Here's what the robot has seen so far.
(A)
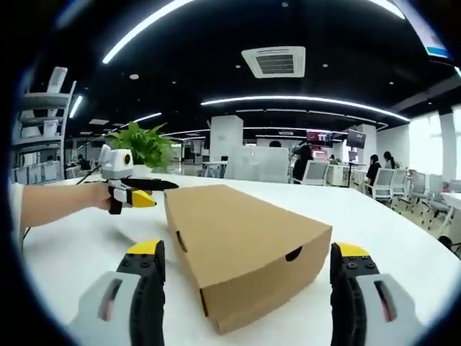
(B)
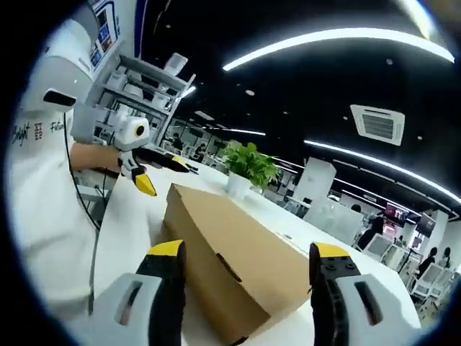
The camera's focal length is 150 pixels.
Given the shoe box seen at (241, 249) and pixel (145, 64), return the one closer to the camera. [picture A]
the shoe box seen at (241, 249)
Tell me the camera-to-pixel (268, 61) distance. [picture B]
2.00 m
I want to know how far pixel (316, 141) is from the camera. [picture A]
3.05 m
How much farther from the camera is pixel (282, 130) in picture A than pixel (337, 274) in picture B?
5.12 m
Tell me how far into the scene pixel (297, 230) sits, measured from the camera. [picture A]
0.15 m
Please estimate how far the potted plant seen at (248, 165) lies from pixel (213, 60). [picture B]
2.83 m
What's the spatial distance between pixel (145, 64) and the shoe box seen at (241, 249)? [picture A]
3.28 m
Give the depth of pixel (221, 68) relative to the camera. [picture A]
2.38 m
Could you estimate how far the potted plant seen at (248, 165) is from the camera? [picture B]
0.86 m
